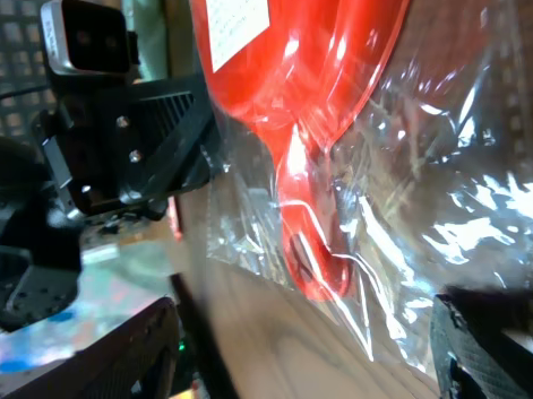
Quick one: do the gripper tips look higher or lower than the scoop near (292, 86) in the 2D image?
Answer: lower
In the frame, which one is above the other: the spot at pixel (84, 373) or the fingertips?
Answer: the fingertips
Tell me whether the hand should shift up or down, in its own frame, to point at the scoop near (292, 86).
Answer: up
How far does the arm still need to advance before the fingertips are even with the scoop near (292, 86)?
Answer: around 5.2 centimeters
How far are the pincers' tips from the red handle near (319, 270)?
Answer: around 4.4 centimeters
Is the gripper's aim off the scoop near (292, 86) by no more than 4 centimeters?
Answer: no
